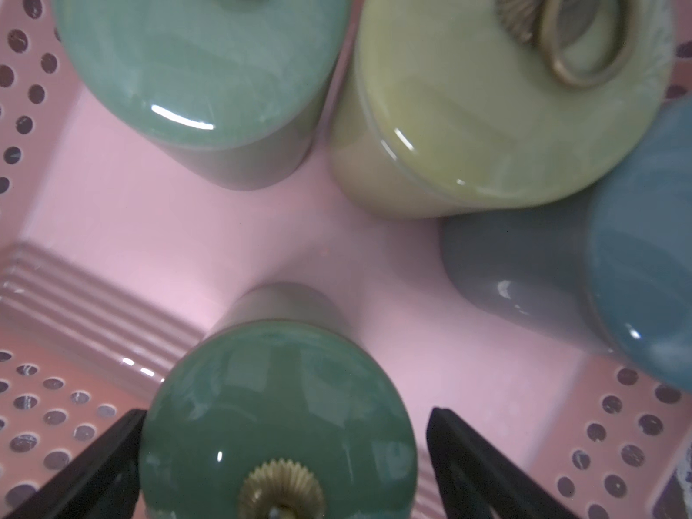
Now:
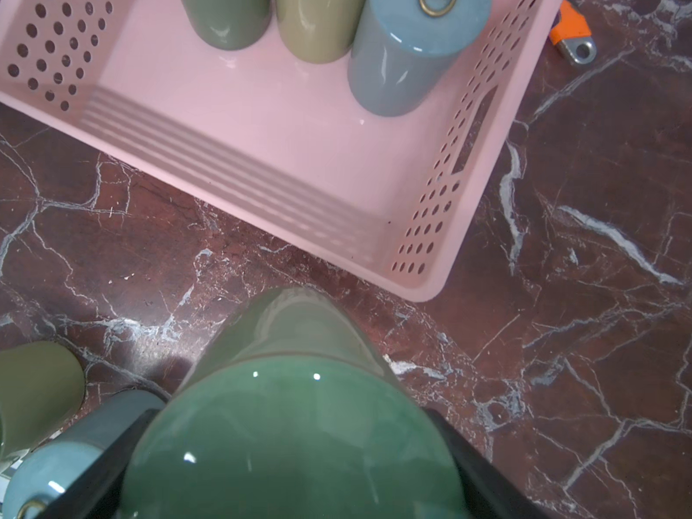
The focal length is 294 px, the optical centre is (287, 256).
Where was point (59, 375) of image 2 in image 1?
out of view
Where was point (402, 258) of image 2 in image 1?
out of view
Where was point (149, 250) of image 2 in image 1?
hidden
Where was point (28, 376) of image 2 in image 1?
out of view
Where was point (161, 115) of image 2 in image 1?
[126, 295]
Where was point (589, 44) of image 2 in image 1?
out of view
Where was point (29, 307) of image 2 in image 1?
out of view
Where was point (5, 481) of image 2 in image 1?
out of view
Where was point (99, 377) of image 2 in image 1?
out of view
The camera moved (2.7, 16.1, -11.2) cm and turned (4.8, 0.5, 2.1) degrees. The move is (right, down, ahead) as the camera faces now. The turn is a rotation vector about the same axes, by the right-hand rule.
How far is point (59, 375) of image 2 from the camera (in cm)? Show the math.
Same point in image 1: out of view, so can't triangulate
Estimated depth ≈ 24.9 cm
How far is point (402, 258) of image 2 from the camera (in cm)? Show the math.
Same point in image 1: out of view, so can't triangulate
Estimated depth ≈ 24.4 cm
